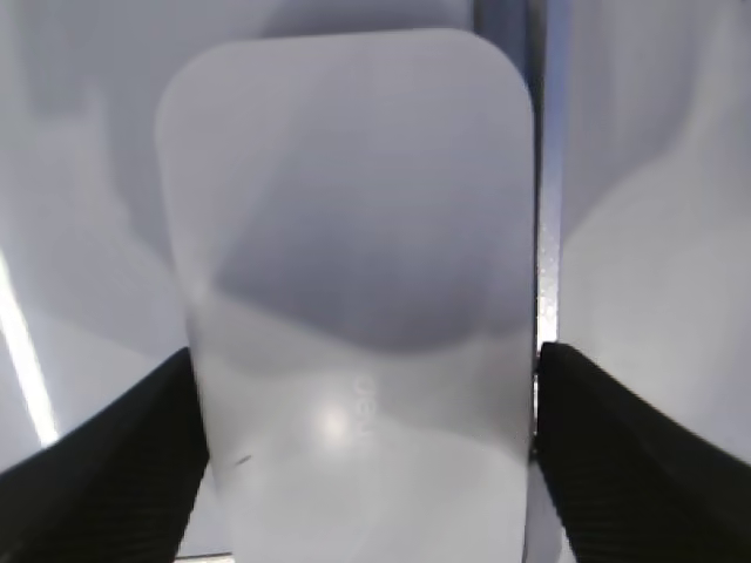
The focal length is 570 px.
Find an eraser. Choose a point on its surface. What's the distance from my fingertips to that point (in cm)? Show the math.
Where the fingertips would meet: pixel (372, 380), depth ≈ 12.1 cm
Eraser: pixel (353, 294), depth ≈ 10.1 cm
Ahead = object depth - fingertip depth = 10.1 - 12.1 = -2.0 cm
Right of the fingertips ≈ -0.3 cm
Down from the fingertips ≈ -1.9 cm
Straight-line distance = √(ahead² + right² + down²) = √((-2.0)² + (-0.3)² + (-1.9)²) = 2.8 cm
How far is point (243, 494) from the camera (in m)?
0.112
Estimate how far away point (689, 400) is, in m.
0.163
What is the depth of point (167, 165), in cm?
9.3
